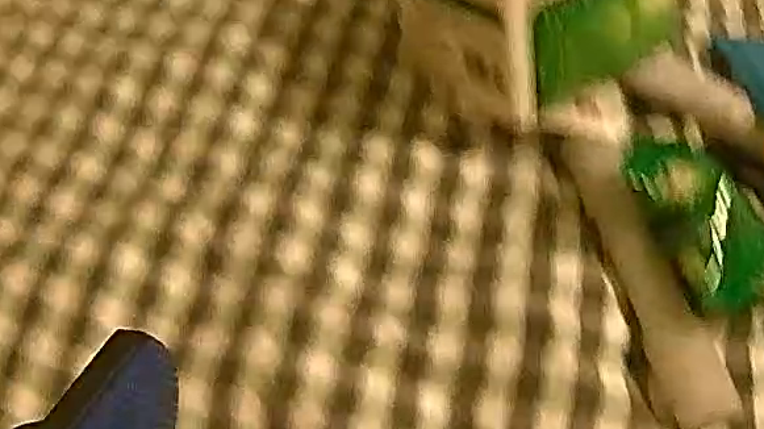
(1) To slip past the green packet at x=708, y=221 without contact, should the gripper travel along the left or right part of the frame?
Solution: Left
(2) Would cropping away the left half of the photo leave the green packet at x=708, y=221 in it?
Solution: Yes
